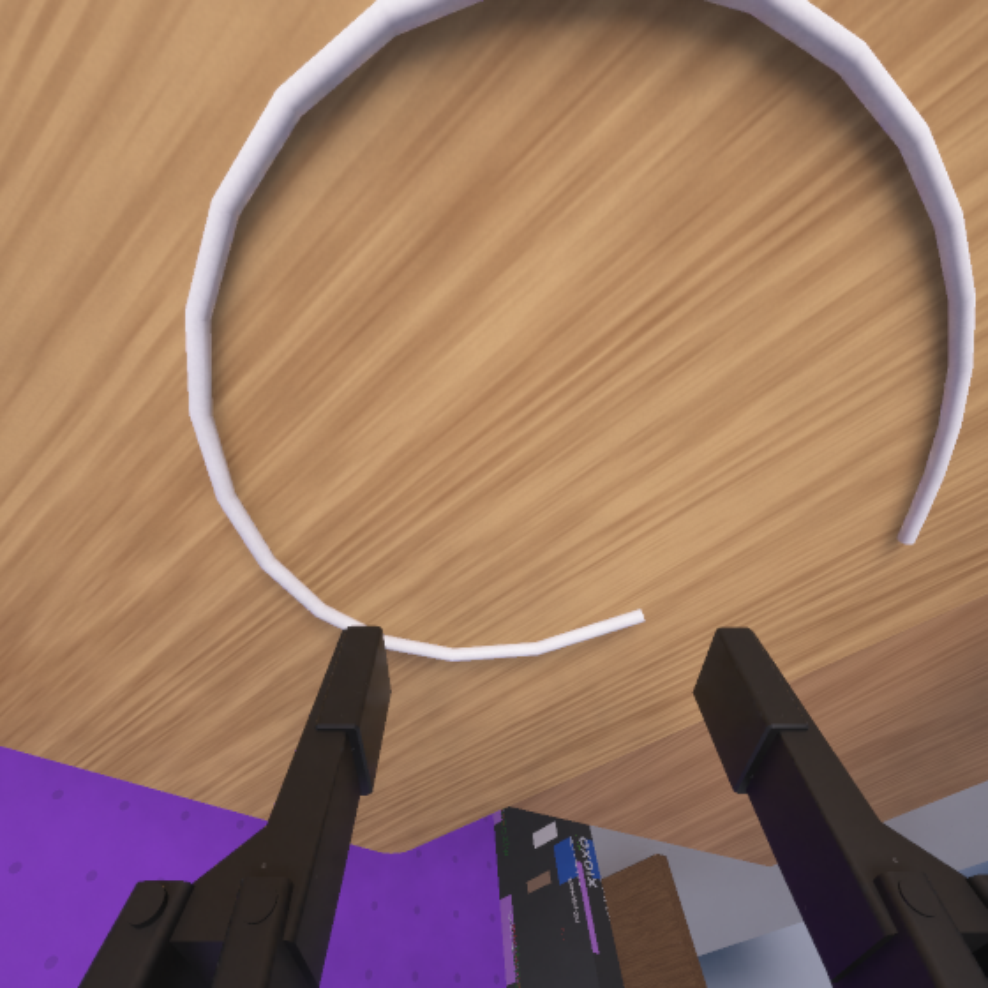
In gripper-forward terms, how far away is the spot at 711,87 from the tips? approximately 3 centimeters
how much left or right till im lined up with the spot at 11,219 left 10 centimeters
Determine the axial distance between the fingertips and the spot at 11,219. approximately 2 centimeters
